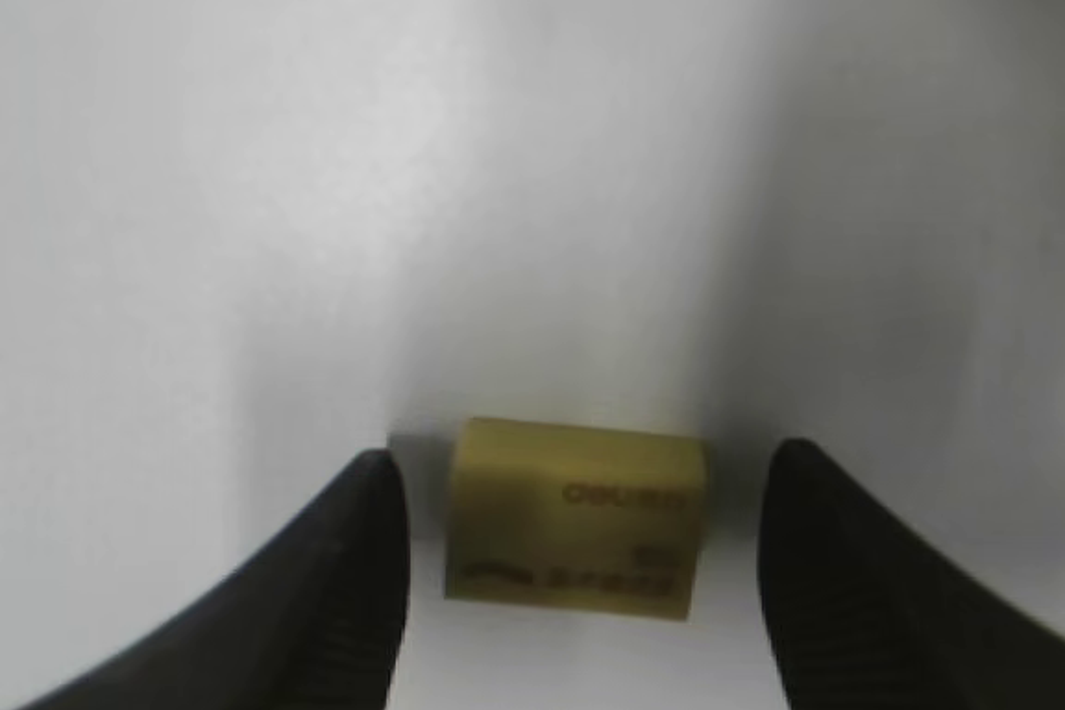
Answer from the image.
> To grasp the yellow eraser, what opening width is needed?
A. 2 cm B. 1 cm
A. 2 cm
> How long is the yellow eraser from one end to the other?
A. 2 cm B. 1 cm C. 3 cm
C. 3 cm
> How far away from the viewer does the yellow eraser sit?
A. 17 cm B. 27 cm C. 42 cm D. 11 cm
D. 11 cm
